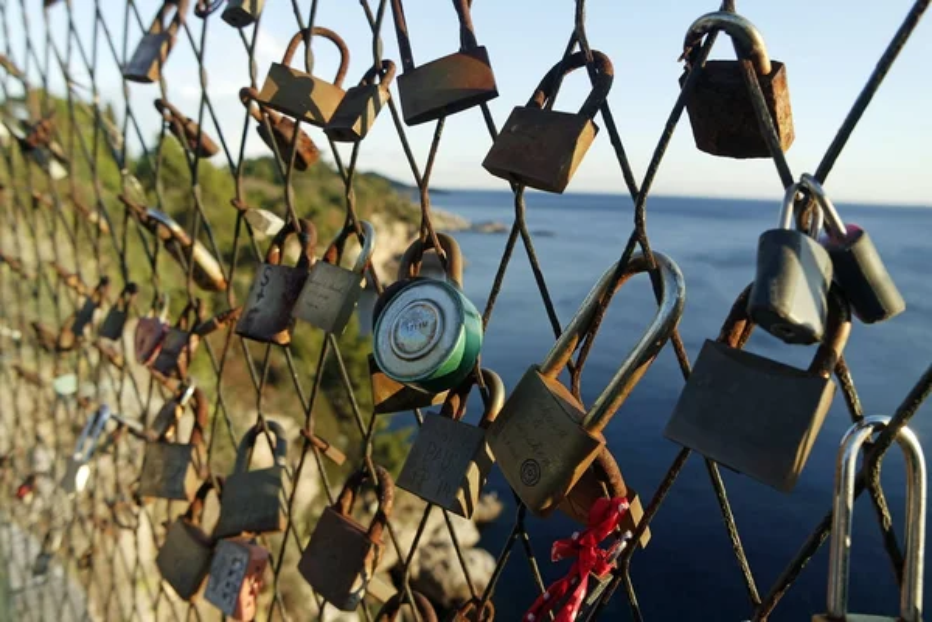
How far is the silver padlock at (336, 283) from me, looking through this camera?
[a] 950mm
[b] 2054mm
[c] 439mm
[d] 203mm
c
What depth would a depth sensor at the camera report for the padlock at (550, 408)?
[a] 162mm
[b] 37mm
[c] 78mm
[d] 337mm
d
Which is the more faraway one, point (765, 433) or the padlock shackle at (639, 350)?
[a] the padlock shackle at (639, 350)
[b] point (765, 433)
a
